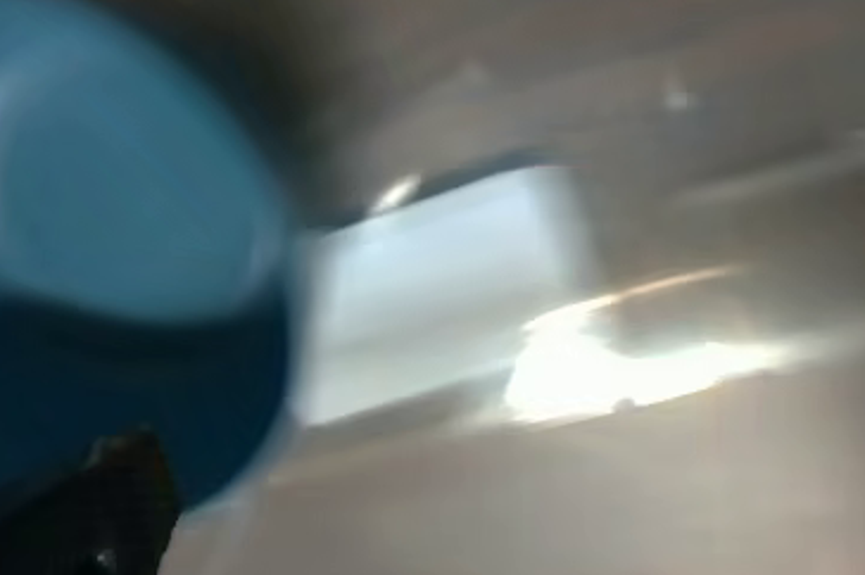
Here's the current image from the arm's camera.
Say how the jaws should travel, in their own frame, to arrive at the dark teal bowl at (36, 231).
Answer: 6.8 inches left; 1.8 inches down; 6.6 inches forward
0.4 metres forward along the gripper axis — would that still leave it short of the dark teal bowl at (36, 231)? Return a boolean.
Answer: false
